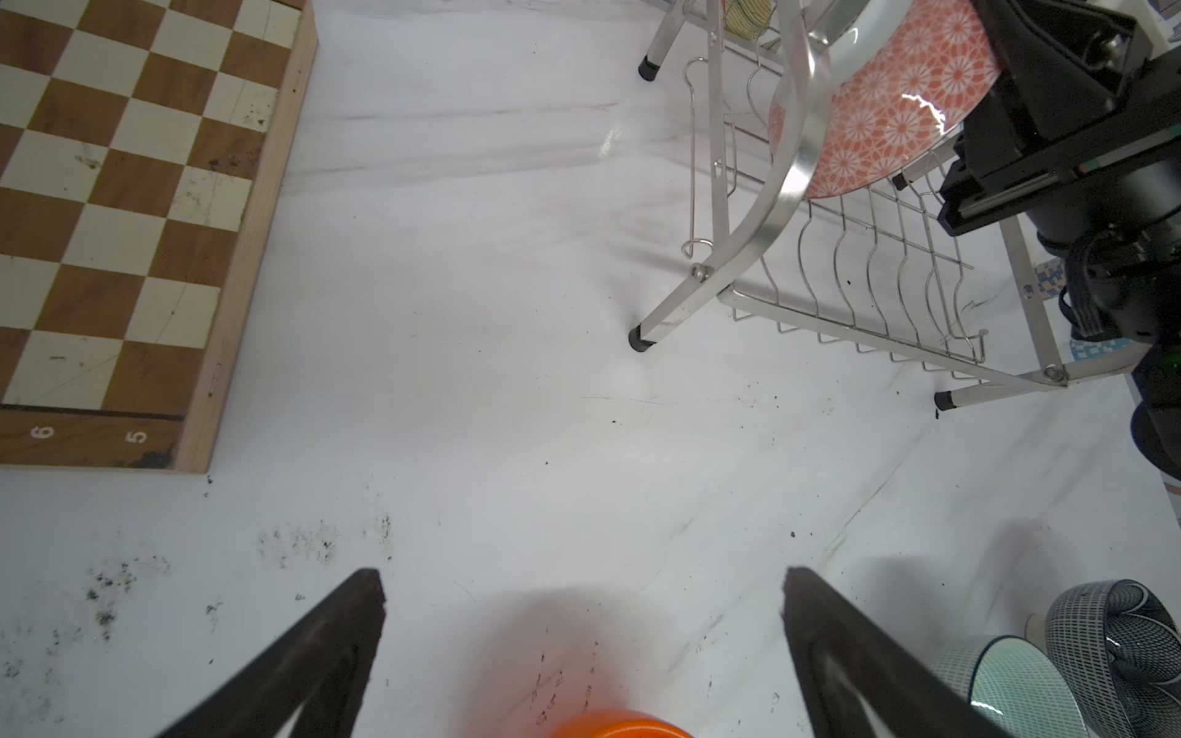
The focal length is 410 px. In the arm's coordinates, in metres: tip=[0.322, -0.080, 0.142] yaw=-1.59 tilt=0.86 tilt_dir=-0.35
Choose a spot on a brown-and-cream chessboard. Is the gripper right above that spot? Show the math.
Brown-and-cream chessboard: at (154, 93)
Going straight down, the gripper lands at: (494, 547)
Gap right in the image ≈ -0.169 m
Gap up in the image ≈ 0.183 m
Image right, in the arm's axes = (cos(yaw), sin(yaw)) = (cos(-1.59), sin(-1.59)) = (-0.019, -1.000)
Image up, in the arm's axes = (-sin(yaw), cos(yaw)) = (1.000, -0.019)
Move = gap right × image right + gap up × image up = -0.169 × (-0.019, -1.000) + 0.183 × (1.000, -0.019) = (0.186, 0.166) m
Goal = tip + move = (0.322, -0.080) + (0.186, 0.166) = (0.508, 0.086) m
Distance to move = √(0.186² + 0.166²) = 0.249 m
Lined up (within 0.02 m)? 0.249 ≥ 0.02, so no
